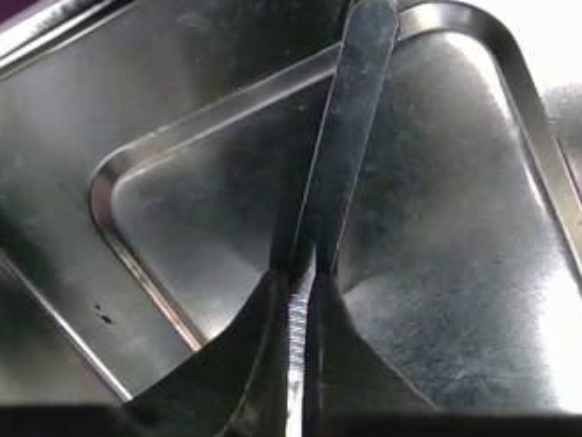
### How far away from the viewer does pixel column 187, row 2 sit? Report lengths in mm. Leave out the unit.
124

### How far away from the viewer does pixel column 440, row 288 sit? Report lengths in mm. Leave out the unit.
152

### How far away from the viewer does pixel column 7, row 131 sit? Report lengths in mm. Leave out the unit.
141

### How far away from the viewer does pixel column 554, row 256 sit? Report lengths in mm. Leave out the unit.
145

